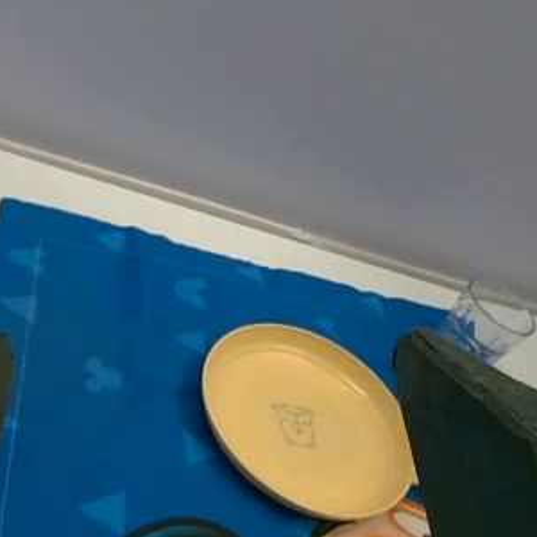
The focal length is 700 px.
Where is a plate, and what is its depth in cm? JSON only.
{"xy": [303, 414], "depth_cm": 61.5}
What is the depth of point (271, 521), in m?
0.520
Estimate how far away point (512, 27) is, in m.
0.713
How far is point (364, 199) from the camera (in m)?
0.846
